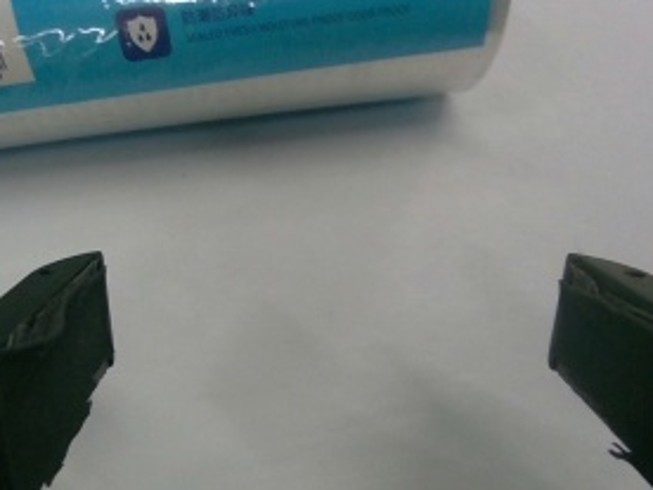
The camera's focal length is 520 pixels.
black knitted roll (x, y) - No black knitted roll visible.
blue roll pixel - (140, 46)
